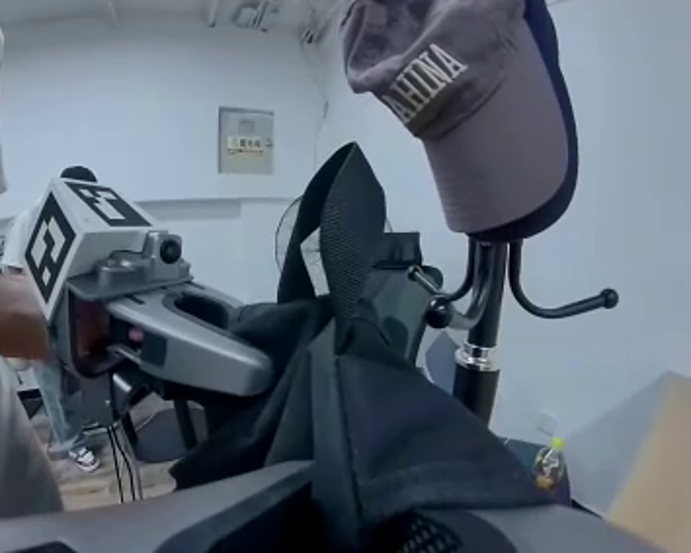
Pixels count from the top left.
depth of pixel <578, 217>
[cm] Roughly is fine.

That's 94 cm.

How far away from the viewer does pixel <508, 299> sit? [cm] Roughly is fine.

Roughly 120 cm.

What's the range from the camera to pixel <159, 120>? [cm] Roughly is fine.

It's 200 cm away.

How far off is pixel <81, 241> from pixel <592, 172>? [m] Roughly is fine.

It comes to 1.33 m.

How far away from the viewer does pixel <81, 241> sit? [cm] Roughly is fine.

About 13 cm.

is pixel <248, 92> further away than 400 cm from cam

No

